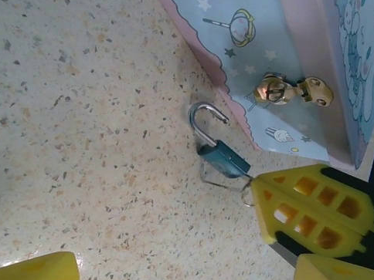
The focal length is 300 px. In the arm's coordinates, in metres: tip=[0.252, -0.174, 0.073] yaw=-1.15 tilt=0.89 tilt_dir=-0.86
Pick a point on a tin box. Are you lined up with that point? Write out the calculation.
Tin box: at (273, 19)
Going straight down, the gripper lands at: (77, 212)
Gap right in the image ≈ 0.062 m
Gap up in the image ≈ 0.081 m
Image right, in the arm's axes = (cos(yaw), sin(yaw)) = (cos(-1.15), sin(-1.15)) = (0.408, -0.913)
Image up, in the arm's axes = (-sin(yaw), cos(yaw)) = (0.913, 0.408)
Move = gap right · image right + gap up · image up = 0.062 · (0.408, -0.913) + 0.081 · (0.913, 0.408) = (0.099, -0.024) m
Goal = tip + move = (0.252, -0.174) + (0.099, -0.024) = (0.351, -0.198) m
Length of the move = √(0.099² + (-0.024)²) = 0.102 m
Lined up (within 0.02 m)? 0.102 ≥ 0.02, so no
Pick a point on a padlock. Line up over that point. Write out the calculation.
Padlock: at (227, 158)
Going straight down, the gripper lands at: (77, 212)
Gap right in the image ≈ 0.077 m
Gap up in the image ≈ 0.014 m
Image right, in the arm's axes = (cos(yaw), sin(yaw)) = (cos(-1.15), sin(-1.15)) = (0.408, -0.913)
Image up, in the arm's axes = (-sin(yaw), cos(yaw)) = (0.913, 0.408)
Move = gap right · image right + gap up · image up = 0.077 · (0.408, -0.913) + 0.014 · (0.913, 0.408) = (0.044, -0.065) m
Goal = tip + move = (0.252, -0.174) + (0.044, -0.065) = (0.296, -0.239) m
Length of the move = √(0.044² + (-0.065)²) = 0.078 m
Lined up before the move (within 0.02 m)? 0.078 ≥ 0.02, so no
